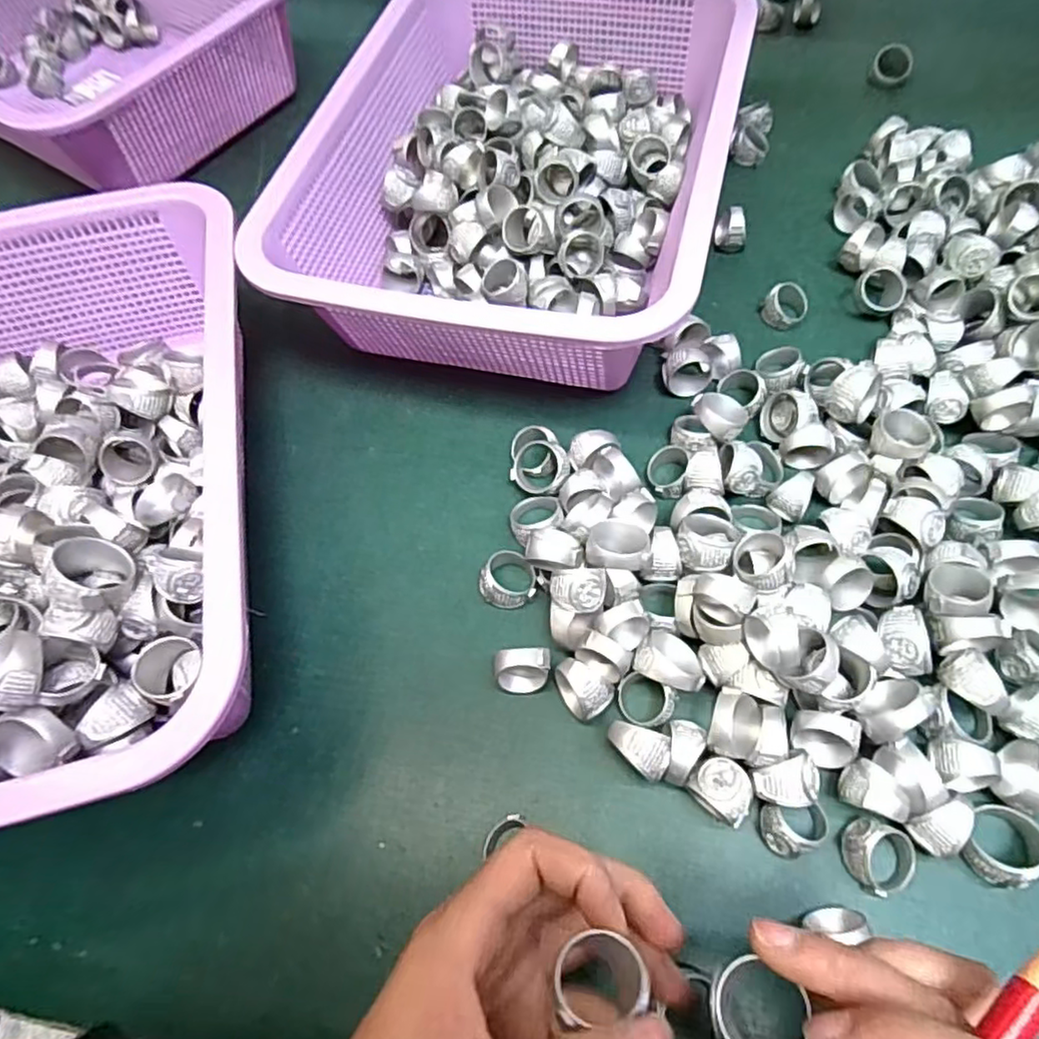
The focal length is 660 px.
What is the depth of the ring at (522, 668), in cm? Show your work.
Edge pixels: (492, 671), (551, 671)
Physical size ≈ 2.5 cm
Apparent size = 551 − 492 = 59 px
Distance from the camera = focal length × physical size ÷ apparent size = 660 × 2.5 ÷ 59 = 28.0 cm
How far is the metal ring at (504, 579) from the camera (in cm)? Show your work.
Edge pixels: (478, 579), (538, 579)
Physical size ≈ 2.8 cm
Apparent size = 538 − 478 = 60 px
Distance from the camera = focal length × physical size ÷ apparent size = 660 × 2.8 ÷ 60 = 30.8 cm
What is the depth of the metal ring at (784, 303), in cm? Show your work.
Edge pixels: (760, 307), (809, 307)
Physical size ≈ 2.8 cm
Apparent size = 809 − 760 = 49 px
Distance from the camera = focal length × physical size ÷ apparent size = 660 × 2.8 ÷ 49 = 37.7 cm
